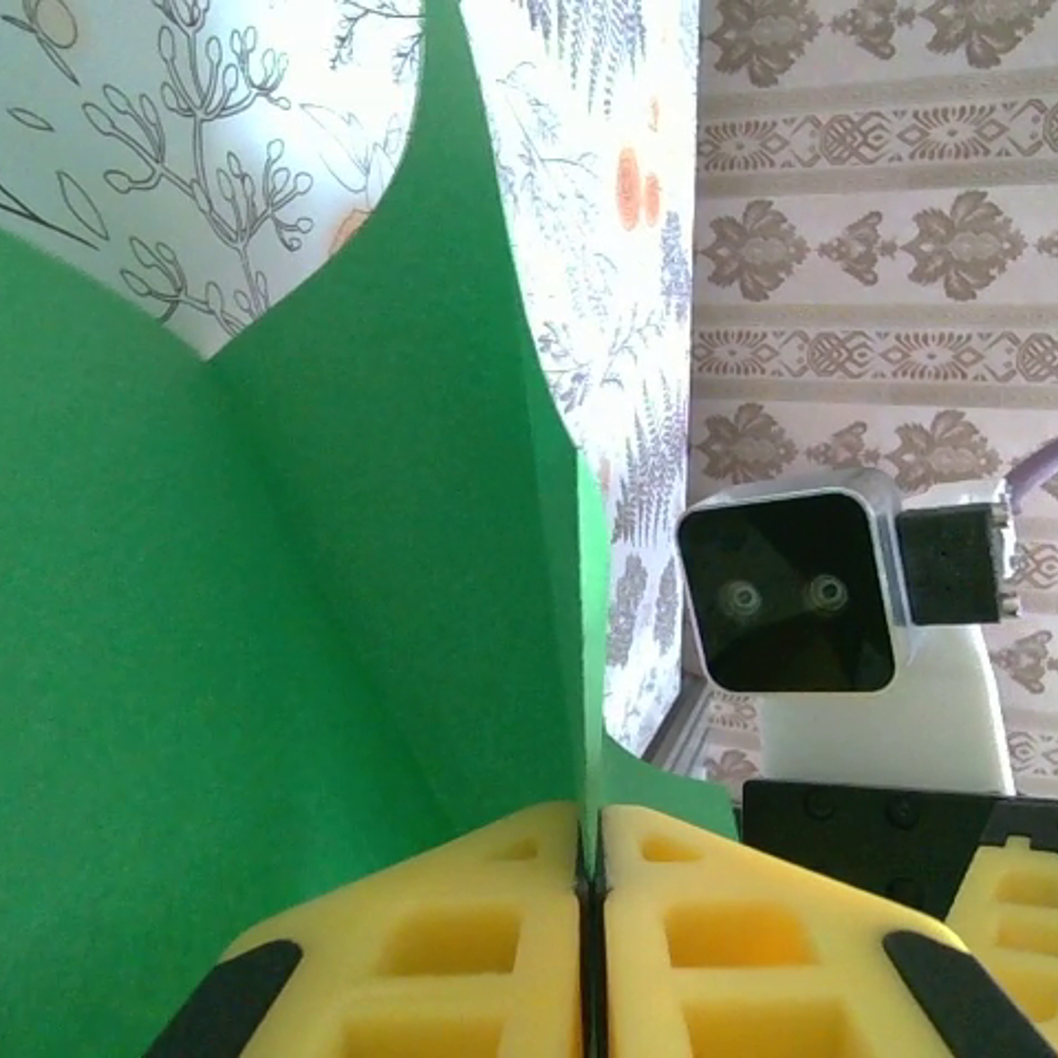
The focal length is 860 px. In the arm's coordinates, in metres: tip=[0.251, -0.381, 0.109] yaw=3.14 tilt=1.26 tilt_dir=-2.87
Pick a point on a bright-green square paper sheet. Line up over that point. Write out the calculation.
Bright-green square paper sheet: at (236, 629)
Where the gripper would land: (59, 750)
Error right in the image: about 0.034 m
Error up in the image: about 0.008 m
Image right, in the arm's axes = (cos(yaw), sin(yaw)) = (cos(3.14), sin(3.14)) = (-1.000, 0.002)
Image up, in the arm's axes = (-sin(yaw), cos(yaw)) = (-0.002, -1.000)
Move = error right * image right + error up * image up = 0.034 * (-1.000, 0.002) + 0.008 * (-0.002, -1.000) = (-0.034, -0.008) m
New position = tip + move = (0.251, -0.381) + (-0.034, -0.008) = (0.217, -0.389) m
Distance to move = sqrt((-0.034)^2 + (-0.008)^2) = 0.035 m
Lined up before the move (within 0.02 m)? 0.035 >= 0.02, so no
